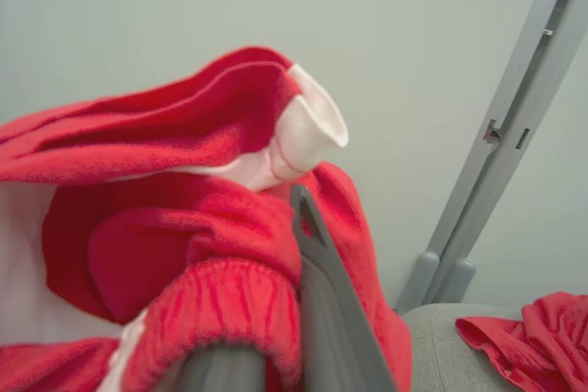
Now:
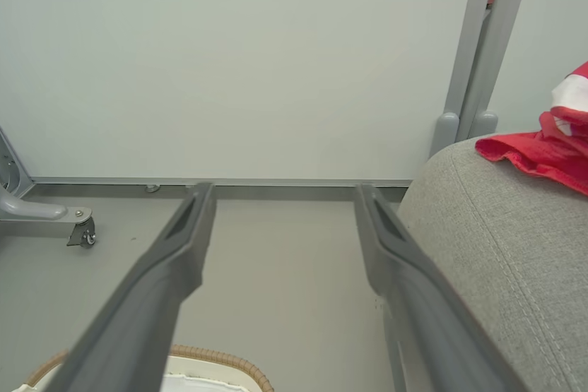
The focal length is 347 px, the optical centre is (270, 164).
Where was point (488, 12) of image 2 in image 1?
[484, 172]
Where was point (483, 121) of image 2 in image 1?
[461, 268]
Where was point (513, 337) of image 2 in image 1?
out of view
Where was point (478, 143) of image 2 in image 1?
[459, 321]
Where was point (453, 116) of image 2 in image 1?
[434, 257]
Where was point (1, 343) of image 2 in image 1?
out of view
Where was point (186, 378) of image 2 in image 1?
out of view
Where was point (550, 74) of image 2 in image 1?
[531, 241]
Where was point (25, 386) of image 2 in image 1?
out of view
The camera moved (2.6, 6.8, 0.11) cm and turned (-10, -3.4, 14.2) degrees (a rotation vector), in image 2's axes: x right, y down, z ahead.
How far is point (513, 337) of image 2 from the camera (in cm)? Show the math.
In image 1: out of view, so can't triangulate
Estimated depth ≈ 22.9 cm
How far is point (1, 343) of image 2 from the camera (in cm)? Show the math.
In image 1: out of view, so can't triangulate
Estimated depth ≈ 58.9 cm
